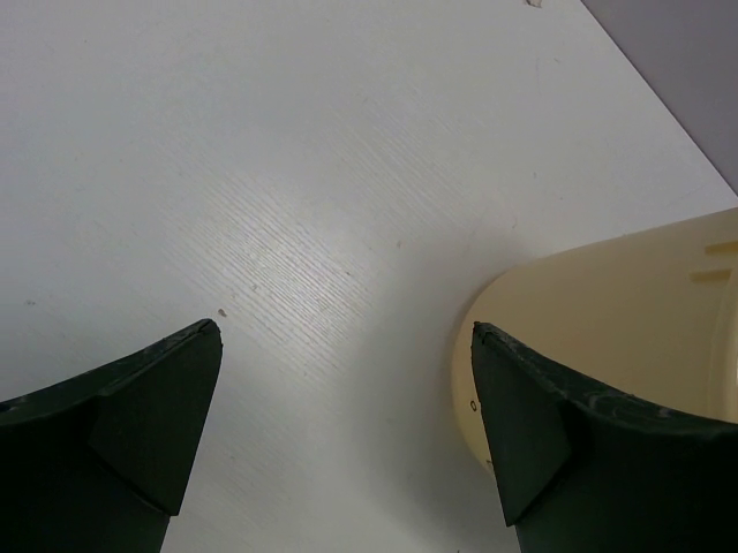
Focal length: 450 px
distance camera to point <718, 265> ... 0.187 m
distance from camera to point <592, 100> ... 0.469 m
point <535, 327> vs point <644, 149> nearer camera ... point <535, 327>
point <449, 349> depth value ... 0.386 m
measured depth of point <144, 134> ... 0.322 m
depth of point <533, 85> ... 0.445 m
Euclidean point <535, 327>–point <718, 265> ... 0.111 m
